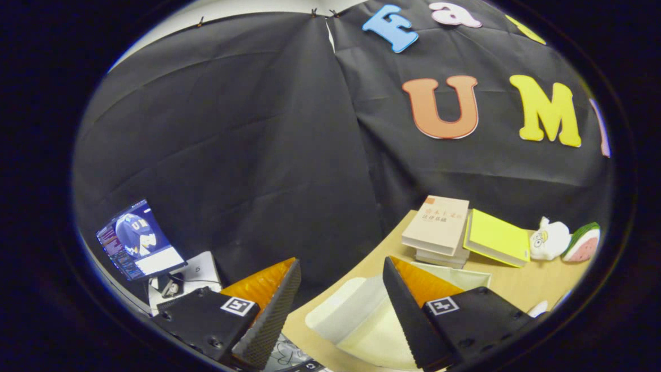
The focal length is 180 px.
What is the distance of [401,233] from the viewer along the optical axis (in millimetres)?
646

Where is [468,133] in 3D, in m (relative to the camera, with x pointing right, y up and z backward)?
(0.543, 0.242, -0.540)

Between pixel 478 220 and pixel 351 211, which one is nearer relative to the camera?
pixel 478 220

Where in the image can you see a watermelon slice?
[583,242]

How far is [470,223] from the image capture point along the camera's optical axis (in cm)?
41.7

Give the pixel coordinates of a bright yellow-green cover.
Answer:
(497,238)

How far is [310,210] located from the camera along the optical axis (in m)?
0.806

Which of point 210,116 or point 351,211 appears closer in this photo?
point 210,116

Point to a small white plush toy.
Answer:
[548, 239]

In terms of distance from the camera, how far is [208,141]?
56.5 centimetres

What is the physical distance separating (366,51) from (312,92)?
0.412 metres

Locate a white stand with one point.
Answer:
(194, 278)

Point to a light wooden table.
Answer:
[520,286]

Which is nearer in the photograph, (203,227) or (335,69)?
(203,227)

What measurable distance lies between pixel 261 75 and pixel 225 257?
914 mm

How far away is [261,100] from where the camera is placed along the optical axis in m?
0.637

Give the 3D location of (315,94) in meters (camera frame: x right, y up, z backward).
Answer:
(-0.078, 0.481, -0.739)

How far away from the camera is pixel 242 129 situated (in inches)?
24.63

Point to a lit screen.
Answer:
(139,241)

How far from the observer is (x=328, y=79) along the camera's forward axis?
755mm

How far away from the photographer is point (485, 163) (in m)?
0.524

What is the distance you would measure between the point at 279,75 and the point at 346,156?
0.552m
